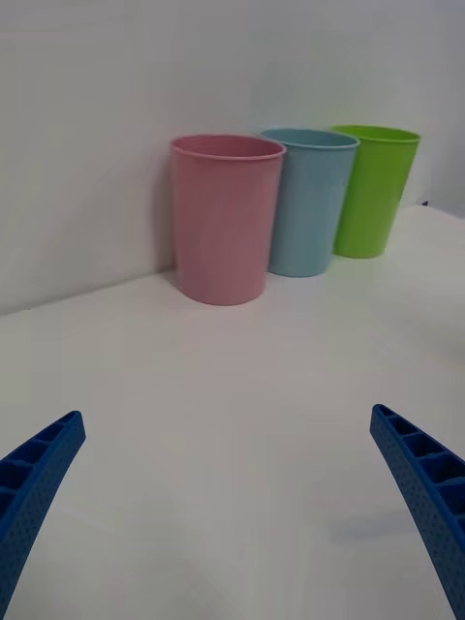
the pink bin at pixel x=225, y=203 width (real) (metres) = 0.143
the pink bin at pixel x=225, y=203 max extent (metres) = 0.265
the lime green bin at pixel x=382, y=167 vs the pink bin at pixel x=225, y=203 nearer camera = pink bin
